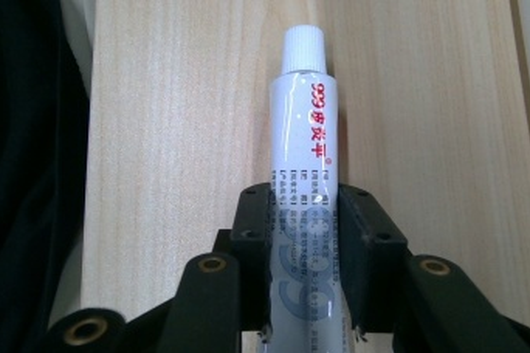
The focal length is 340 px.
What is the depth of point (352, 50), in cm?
12.7
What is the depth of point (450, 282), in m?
0.06
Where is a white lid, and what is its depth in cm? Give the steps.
Location: (304, 36)
Edges: (284, 49), (324, 49)
Apparent size = 324 - 284 = 40 px
Physical size ≈ 1.1 cm
Depth = focal length * physical size / apparent size = 340 * 1.1 / 40 = 9.4 cm
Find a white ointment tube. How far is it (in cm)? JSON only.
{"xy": [304, 344], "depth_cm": 8.4}
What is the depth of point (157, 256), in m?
0.12
